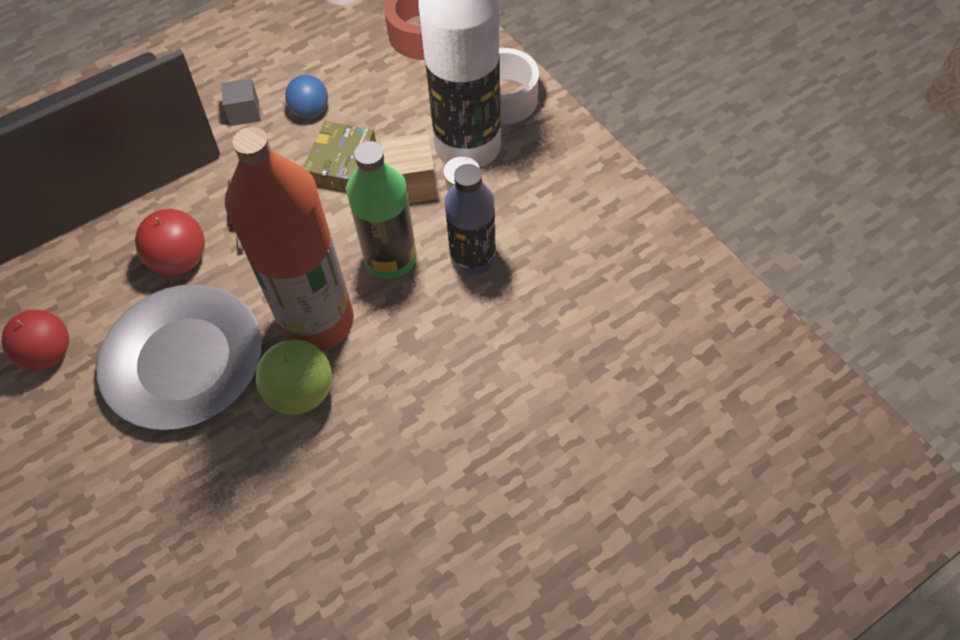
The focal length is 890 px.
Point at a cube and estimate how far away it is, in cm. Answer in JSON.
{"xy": [412, 164], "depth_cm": 108.6}
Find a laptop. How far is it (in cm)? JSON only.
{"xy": [98, 148], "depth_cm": 102.5}
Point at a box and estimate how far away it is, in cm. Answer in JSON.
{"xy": [336, 154], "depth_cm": 113.7}
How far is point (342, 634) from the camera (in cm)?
86.8
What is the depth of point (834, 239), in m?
1.974
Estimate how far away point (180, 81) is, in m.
1.009
